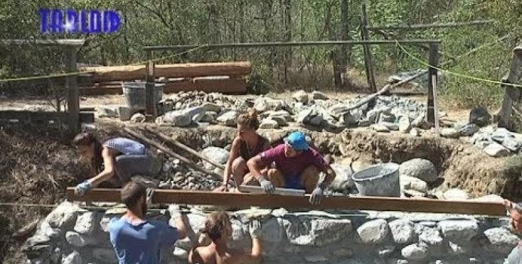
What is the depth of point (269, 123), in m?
9.98
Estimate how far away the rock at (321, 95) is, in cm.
1225.0
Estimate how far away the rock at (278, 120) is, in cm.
1020.3
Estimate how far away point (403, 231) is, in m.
4.89
